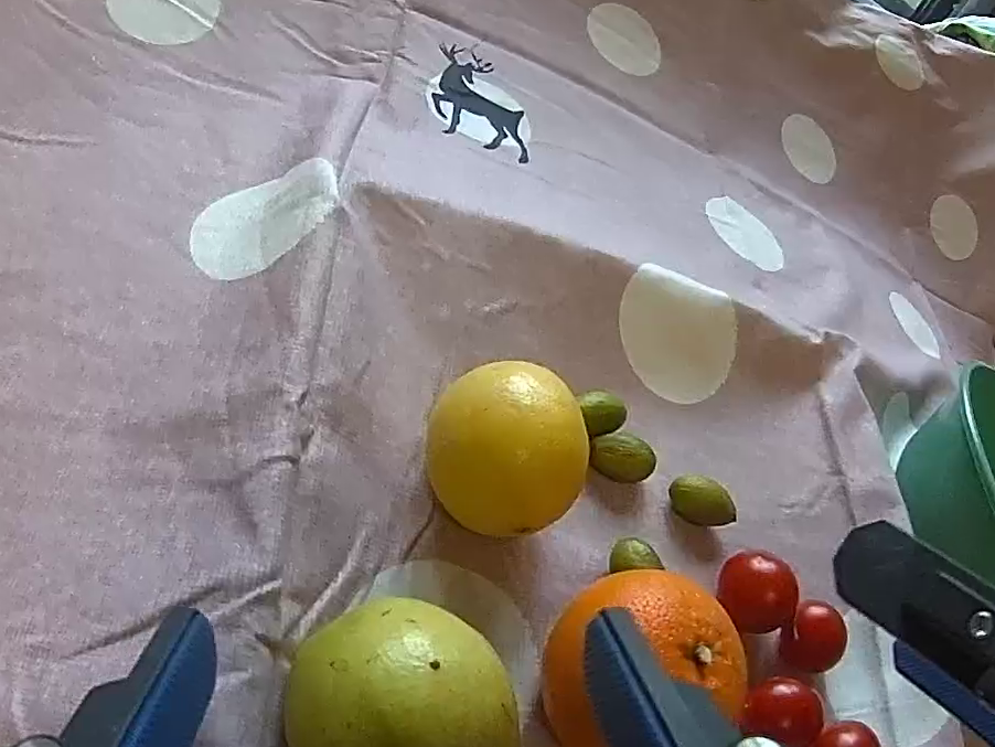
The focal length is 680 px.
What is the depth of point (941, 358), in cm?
43.5
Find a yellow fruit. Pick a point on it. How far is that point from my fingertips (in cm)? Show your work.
Where the fingertips would meet: at (408, 624), depth: about 13.1 cm
Yellow fruit: at (509, 445), depth: about 19.1 cm
Ahead = object depth - fingertip depth = 19.1 - 13.1 = 6.0 cm
Right of the fingertips: about 2.8 cm
Down from the fingertips: about -3.5 cm
Straight-line distance = sqrt(ahead^2 + right^2 + down^2) = sqrt(6.0^2 + 2.8^2 + (-3.5)^2) = 7.5 cm
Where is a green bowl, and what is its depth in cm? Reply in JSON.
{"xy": [987, 479], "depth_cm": 21.3}
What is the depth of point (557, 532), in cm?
23.2
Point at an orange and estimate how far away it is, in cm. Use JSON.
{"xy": [693, 633], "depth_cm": 16.4}
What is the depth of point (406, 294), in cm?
25.0
